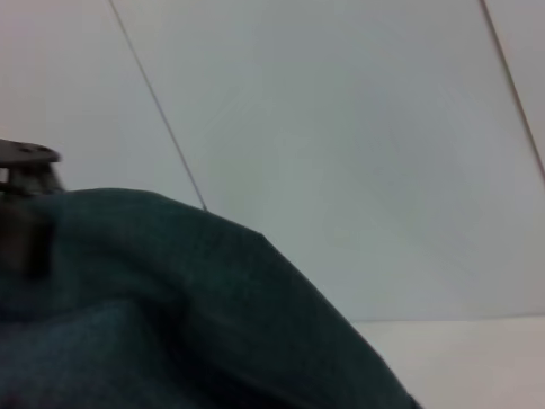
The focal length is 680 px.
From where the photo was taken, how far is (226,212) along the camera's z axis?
66.5 cm

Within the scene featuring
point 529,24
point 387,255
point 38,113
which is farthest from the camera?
point 38,113

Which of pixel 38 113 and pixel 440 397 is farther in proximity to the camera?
pixel 38 113

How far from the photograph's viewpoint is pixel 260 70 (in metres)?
0.565

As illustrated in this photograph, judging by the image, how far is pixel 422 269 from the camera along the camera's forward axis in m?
0.545

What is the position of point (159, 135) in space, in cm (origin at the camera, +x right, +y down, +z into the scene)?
(-11.3, -6.9, 68.3)

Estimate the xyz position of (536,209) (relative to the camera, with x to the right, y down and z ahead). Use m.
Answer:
(0.177, 0.003, 0.461)

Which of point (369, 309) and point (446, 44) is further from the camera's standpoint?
point (369, 309)

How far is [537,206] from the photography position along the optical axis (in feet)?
1.511

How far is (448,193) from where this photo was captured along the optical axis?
1.646 ft

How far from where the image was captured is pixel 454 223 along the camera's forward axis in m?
0.509

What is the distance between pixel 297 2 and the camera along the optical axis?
516 mm

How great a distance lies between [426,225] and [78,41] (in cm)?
40.6

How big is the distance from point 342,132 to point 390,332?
179 millimetres

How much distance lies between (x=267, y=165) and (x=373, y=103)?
130mm

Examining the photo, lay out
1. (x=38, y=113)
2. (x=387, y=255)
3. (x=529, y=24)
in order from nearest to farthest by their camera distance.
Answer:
(x=529, y=24), (x=387, y=255), (x=38, y=113)

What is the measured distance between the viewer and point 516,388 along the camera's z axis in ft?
1.454

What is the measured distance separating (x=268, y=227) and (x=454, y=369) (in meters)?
0.218

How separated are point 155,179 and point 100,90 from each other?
4.25 inches

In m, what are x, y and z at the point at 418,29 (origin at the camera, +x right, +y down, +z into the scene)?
(0.098, -0.118, 0.465)

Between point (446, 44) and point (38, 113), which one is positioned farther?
point (38, 113)

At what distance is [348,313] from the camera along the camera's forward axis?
620 mm

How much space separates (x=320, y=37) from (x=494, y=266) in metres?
0.214
